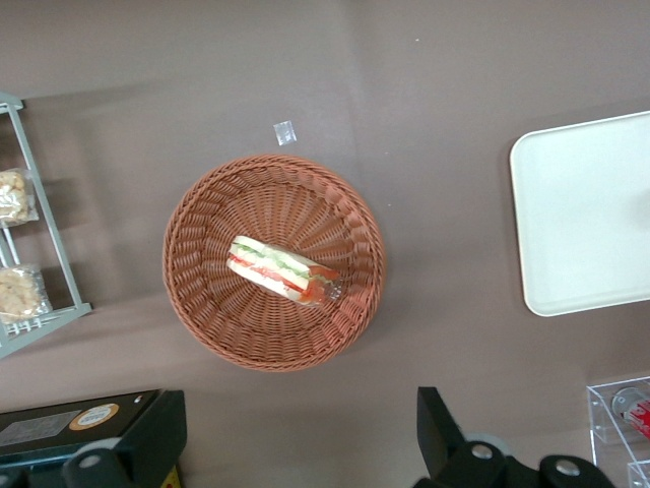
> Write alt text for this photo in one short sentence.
A robot gripper's overhead view of a wrapped sandwich in a round woven basket, with a white tray and a rack of packets nearby.
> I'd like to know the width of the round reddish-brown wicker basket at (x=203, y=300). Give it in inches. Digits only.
11.6
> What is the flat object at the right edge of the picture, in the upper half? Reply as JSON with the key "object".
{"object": "white tray"}
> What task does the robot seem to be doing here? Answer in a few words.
Sorting or moving food items
